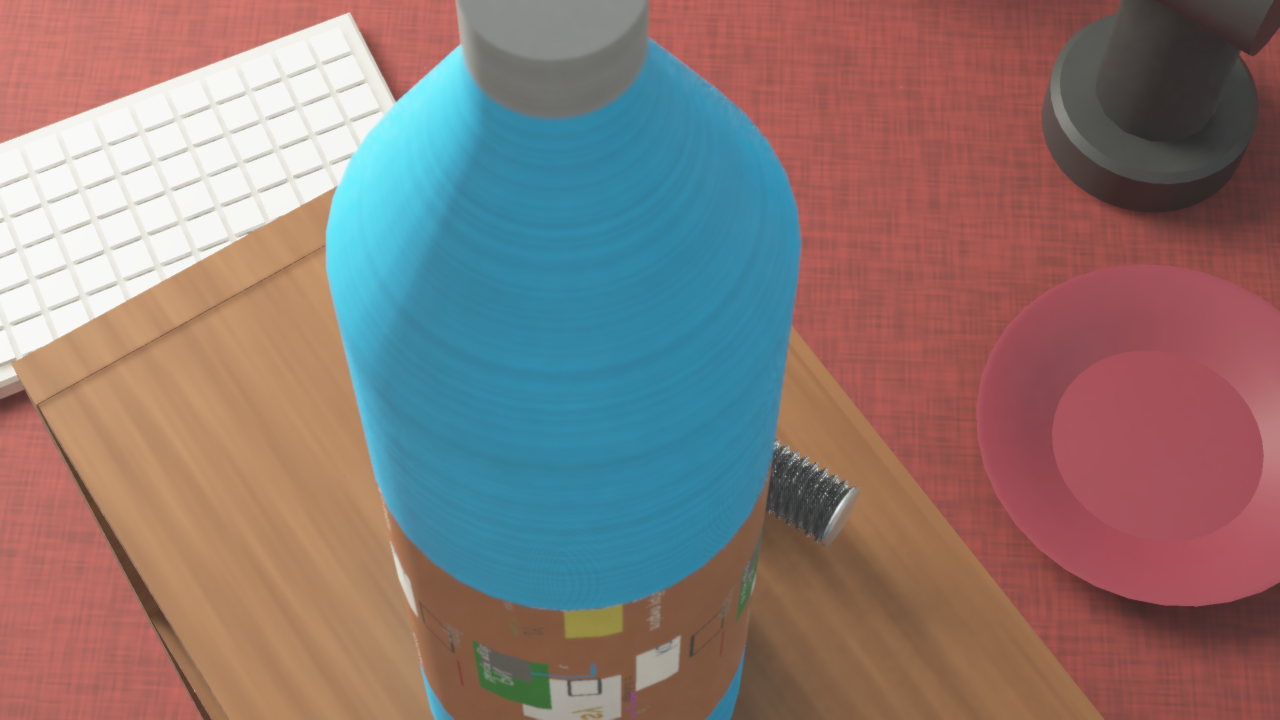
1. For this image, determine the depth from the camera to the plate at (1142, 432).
105 cm
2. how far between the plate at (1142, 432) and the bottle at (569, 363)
72 cm
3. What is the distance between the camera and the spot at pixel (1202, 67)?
103 cm
